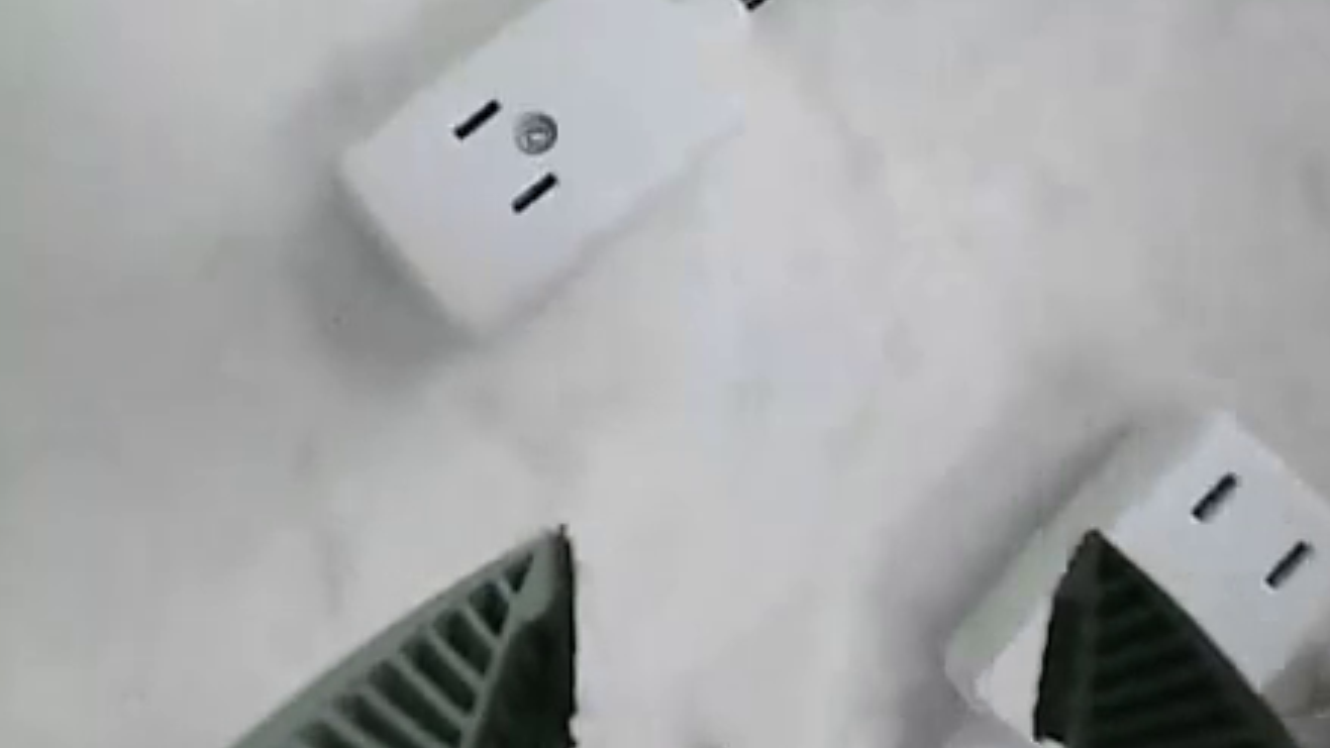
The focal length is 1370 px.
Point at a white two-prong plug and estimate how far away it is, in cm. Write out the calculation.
Pixel: (598, 95)
Edge pixels: (494, 39), (634, 210)
Apparent span = √((634 − 494)² + (210 − 39)²) = 221 px
Real span ≈ 3.1 cm
Distance from the camera = focal length × real span / apparent span = 1370 × 3.1 / 221 = 19.2 cm
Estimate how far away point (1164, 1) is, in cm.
20.3
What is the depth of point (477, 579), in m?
0.118
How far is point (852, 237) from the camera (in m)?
0.203
